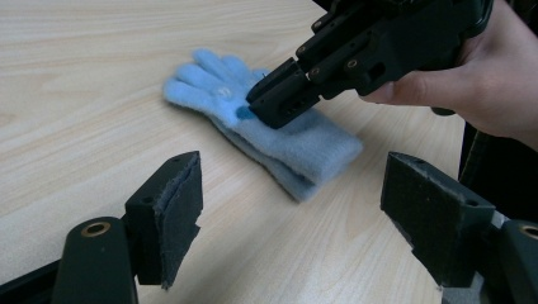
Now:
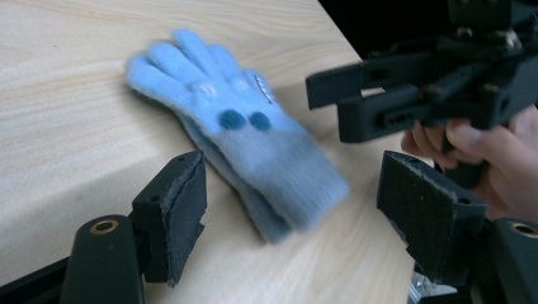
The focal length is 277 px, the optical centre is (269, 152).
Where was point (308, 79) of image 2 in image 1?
moved
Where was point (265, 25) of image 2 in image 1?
[267, 33]
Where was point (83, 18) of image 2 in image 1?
[126, 61]
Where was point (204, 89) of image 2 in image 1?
[222, 92]
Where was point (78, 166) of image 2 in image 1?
[144, 160]
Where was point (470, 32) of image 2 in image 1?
moved
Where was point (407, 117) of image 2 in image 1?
moved
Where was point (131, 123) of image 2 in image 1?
[174, 127]
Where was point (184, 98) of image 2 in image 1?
[207, 101]
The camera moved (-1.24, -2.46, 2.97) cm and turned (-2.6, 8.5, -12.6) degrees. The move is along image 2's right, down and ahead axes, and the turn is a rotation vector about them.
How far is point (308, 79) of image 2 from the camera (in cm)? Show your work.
In image 1: it moved, so can't triangulate
Estimated depth ~ 18.1 cm
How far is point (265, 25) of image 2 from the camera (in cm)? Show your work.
In image 1: (267, 33)
Lens distortion: small
Corrected for the turn = (267, 33) rotated by (2.6, -8.5, 12.6) degrees = (254, 15)
Parallax in x = 254 - 265 = -11 px
Pixels from centre = 254 - 269 = -15 px
Depth = (focal length * move right - pixels from centre * move ahead) / parallax = (277 * (-1.24) - (-15) * 2.97) / (-11) = (-343.48 - (-44.55)) / (-11) = -298.93 / (-11) = 27.2 cm
